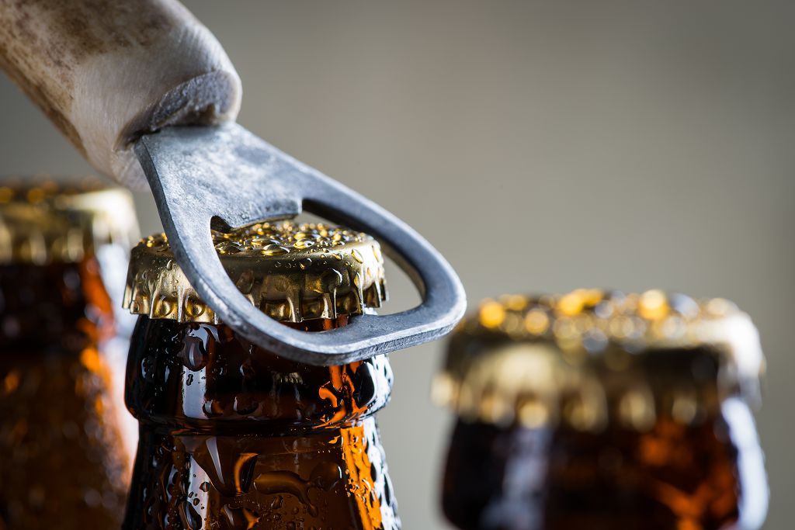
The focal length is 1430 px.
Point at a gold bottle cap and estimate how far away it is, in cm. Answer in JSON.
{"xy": [598, 358], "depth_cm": 13.9}
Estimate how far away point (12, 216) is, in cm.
12.2
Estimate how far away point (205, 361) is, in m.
0.08
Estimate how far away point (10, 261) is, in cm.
12.2
